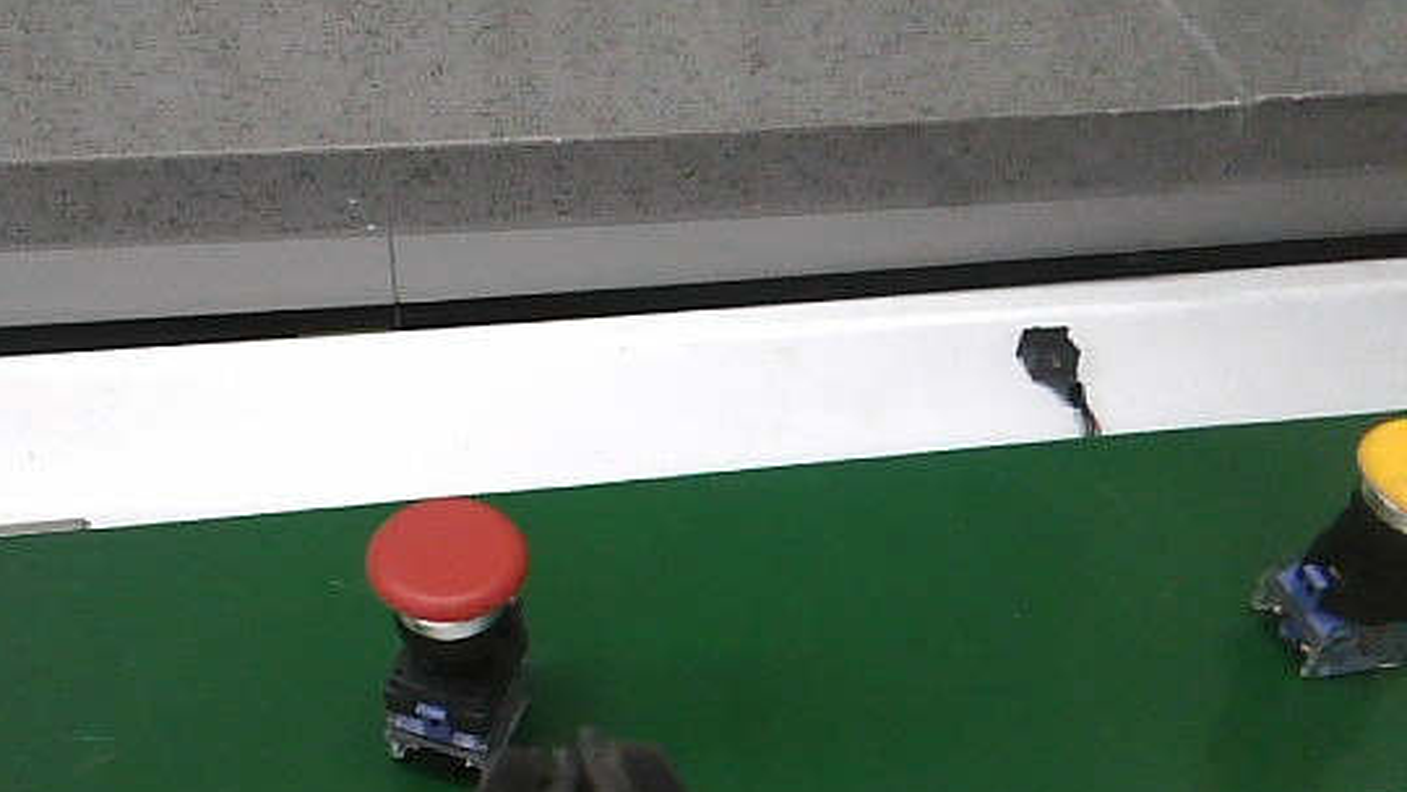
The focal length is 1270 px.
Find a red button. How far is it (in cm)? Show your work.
Position in the image: (449, 558)
Edges: (368, 560), (527, 560)
Size in the image = 527 - 368 = 159 px
Physical size ~ 3.7 cm
Distance = focal length * physical size / size in the image = 1270 * 3.7 / 159 = 29.6 cm
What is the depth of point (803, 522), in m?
0.414
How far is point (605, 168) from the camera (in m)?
0.533
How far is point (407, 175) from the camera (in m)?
0.527
